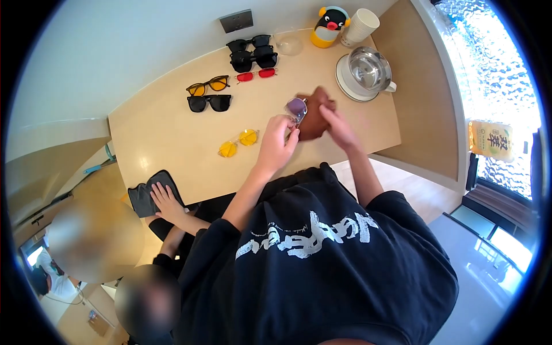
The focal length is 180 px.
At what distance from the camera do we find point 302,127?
37.5 cm

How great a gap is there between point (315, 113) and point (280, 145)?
9.9cm

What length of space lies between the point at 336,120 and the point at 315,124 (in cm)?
4.7

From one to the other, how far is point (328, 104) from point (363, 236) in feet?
0.833

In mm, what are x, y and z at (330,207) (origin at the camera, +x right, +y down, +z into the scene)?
(93, 61, 280)

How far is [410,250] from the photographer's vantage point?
0.540 feet

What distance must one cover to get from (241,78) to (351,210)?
0.478m

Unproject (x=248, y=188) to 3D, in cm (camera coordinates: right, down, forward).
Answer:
(-5.7, 3.6, 37.5)

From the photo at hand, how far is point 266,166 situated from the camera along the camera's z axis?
0.362 metres

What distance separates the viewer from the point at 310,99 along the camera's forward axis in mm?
335

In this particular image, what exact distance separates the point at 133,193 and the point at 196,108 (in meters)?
0.440

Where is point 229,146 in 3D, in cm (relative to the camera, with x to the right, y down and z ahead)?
(-14.2, -7.8, 54.5)

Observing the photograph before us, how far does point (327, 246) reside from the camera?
0.203 metres

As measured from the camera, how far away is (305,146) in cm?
56.3

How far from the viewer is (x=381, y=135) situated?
1.733ft

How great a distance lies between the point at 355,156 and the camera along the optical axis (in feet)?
1.161

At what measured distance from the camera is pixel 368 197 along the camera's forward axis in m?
0.348
